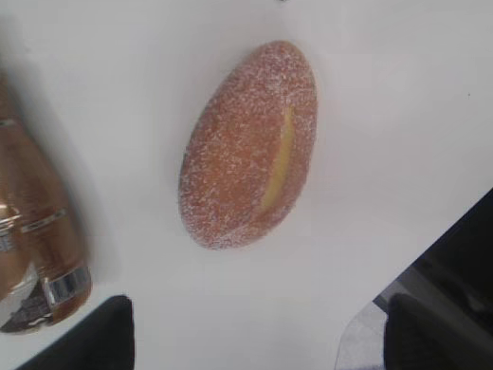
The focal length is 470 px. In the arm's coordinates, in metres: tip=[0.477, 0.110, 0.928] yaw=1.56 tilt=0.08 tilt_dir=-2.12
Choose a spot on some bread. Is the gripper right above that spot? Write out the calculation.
Bread: at (246, 158)
Going straight down, the gripper lands at: (272, 197)
Offset right in the image ≈ -0.012 m
Offset up in the image ≈ 0.021 m
Image right, in the arm's axes = (cos(yaw), sin(yaw)) = (cos(1.56), sin(1.56)) = (0.011, 1.000)
Image up, in the arm's axes = (-sin(yaw), cos(yaw)) = (-1.000, 0.011)
Move = offset right × image right + offset up × image up = -0.012 × (0.011, 1.000) + 0.021 × (-1.000, 0.011) = (-0.021, -0.012) m
Target = tip + move = (0.477, 0.110) + (-0.021, -0.012) = (0.456, 0.098) m
Length of the move = √((-0.021)² + (-0.012)²) = 0.024 m
Lined up (within 0.02 m)? 0.024 ≥ 0.02, so no
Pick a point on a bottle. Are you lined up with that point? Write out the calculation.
Bottle: at (10, 223)
Going straight down, the gripper lands at: (272, 197)
Offset right in the image ≈ -0.131 m
Offset up in the image ≈ -0.016 m
Image right, in the arm's axes = (cos(yaw), sin(yaw)) = (cos(1.56), sin(1.56)) = (0.011, 1.000)
Image up, in the arm's axes = (-sin(yaw), cos(yaw)) = (-1.000, 0.011)
Move = offset right × image right + offset up × image up = -0.131 × (0.011, 1.000) + (-0.016) × (-1.000, 0.011) = (0.015, -0.131) m
Target = tip + move = (0.477, 0.110) + (0.015, -0.131) = (0.492, -0.021) m
Length of the move = √(0.015² + (-0.131)²) = 0.132 m
Lined up (within 0.02 m)? 0.132 ≥ 0.02, so no
